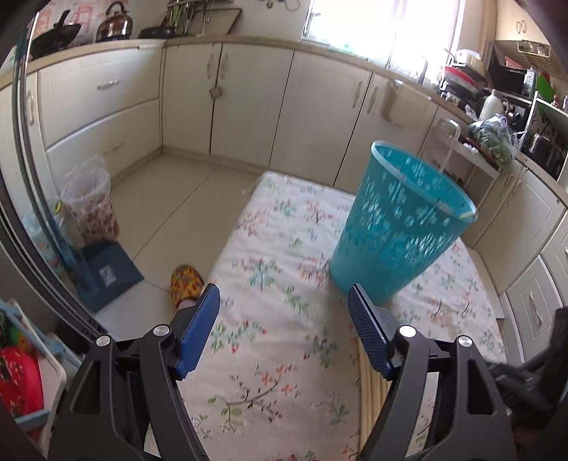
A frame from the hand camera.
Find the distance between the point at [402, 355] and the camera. Roughly 6.3 cm.
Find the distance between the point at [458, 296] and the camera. Roughly 27.9 cm.
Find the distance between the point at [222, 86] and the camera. Roughly 92.0 cm.
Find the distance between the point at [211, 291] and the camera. Roughly 10.6 cm.
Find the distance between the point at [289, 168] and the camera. Roughly 117.9 cm.
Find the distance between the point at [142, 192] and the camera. Roughly 95.8 cm.
